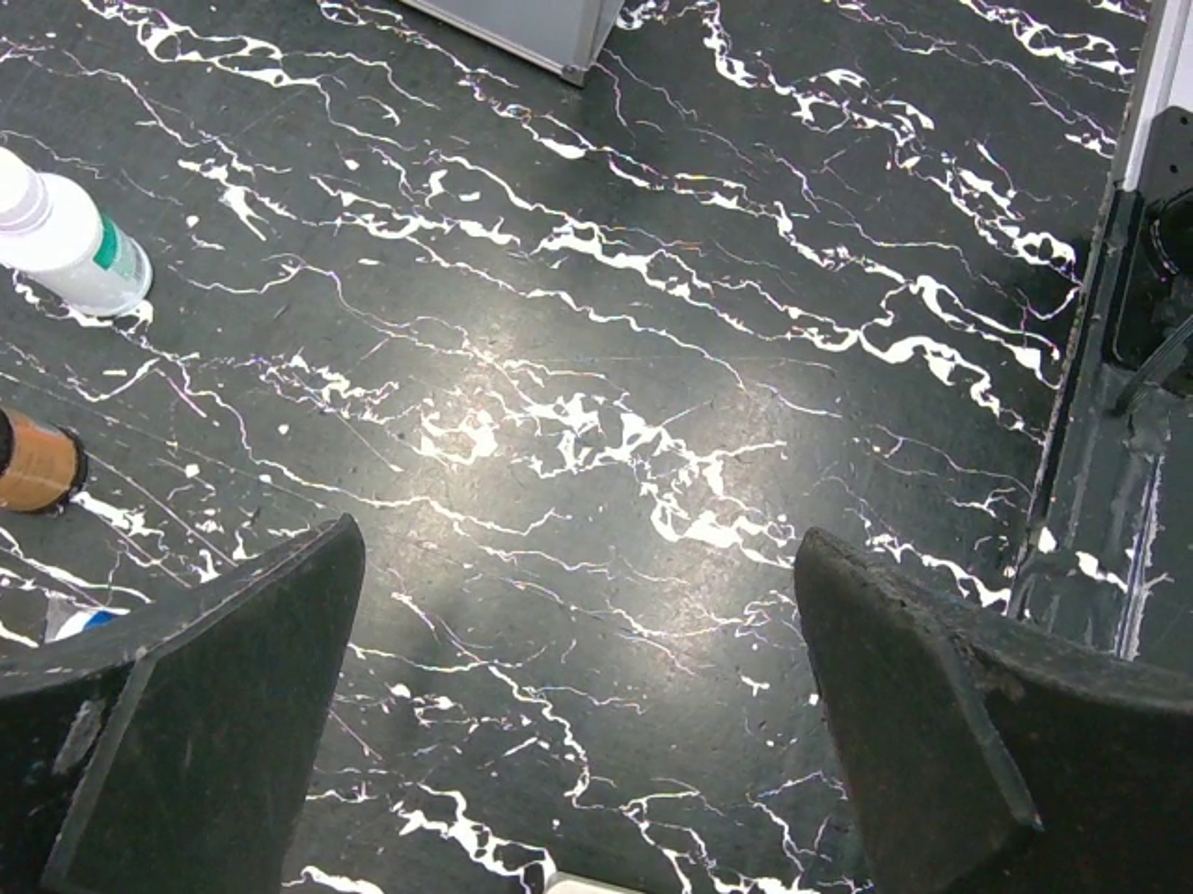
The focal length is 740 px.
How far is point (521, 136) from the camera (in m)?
0.428
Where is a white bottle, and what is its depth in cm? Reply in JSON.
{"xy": [56, 237], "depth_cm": 30.9}
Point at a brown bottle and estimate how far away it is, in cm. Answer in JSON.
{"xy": [43, 460], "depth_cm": 32.6}
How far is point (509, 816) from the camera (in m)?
0.361
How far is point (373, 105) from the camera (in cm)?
41.8
